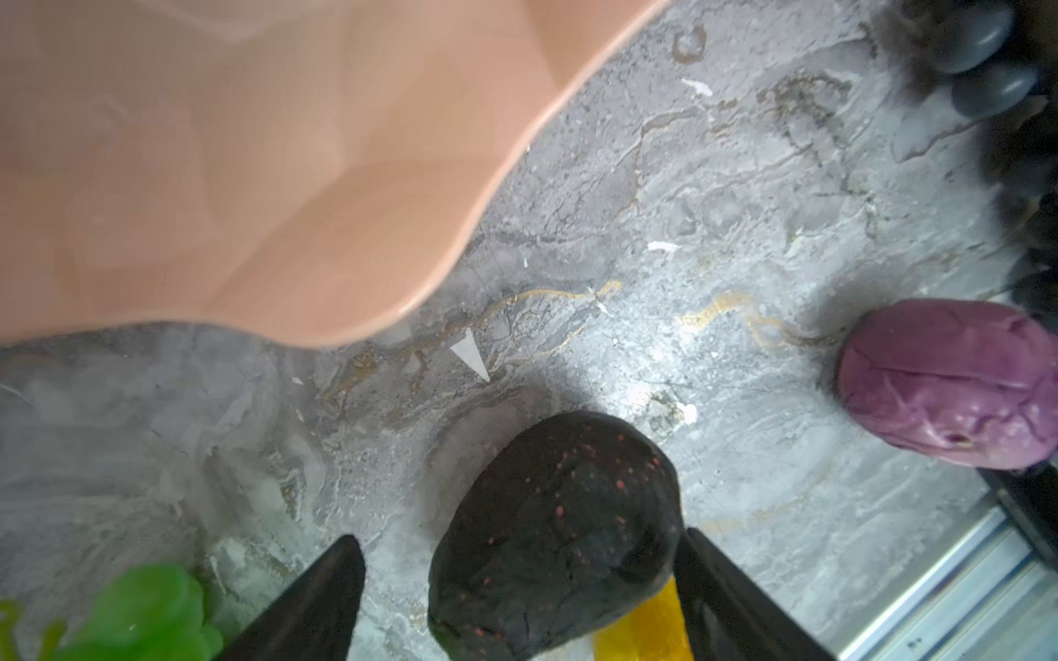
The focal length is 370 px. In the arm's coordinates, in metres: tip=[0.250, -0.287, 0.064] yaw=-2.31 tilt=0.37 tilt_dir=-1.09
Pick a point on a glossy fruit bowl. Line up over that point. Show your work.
Glossy fruit bowl: pixel (255, 159)
Going straight down, the gripper lands at: (512, 541)
Gap right in the image ≈ -0.068 m
Gap up in the image ≈ 0.095 m
Image right, in the arm's axes = (cos(yaw), sin(yaw)) = (cos(-2.31), sin(-2.31)) = (-0.674, -0.739)
Image up, in the arm's axes = (-sin(yaw), cos(yaw)) = (0.739, -0.674)
Move = gap right × image right + gap up × image up = -0.068 × (-0.674, -0.739) + 0.095 × (0.739, -0.674) = (0.116, -0.014) m
New position = tip + move = (0.250, -0.287) + (0.116, -0.014) = (0.366, -0.301) m
Length of the move = √(0.116² + (-0.014)²) = 0.117 m
Lined up already (within 0.02 m)? 0.117 ≥ 0.02, so no
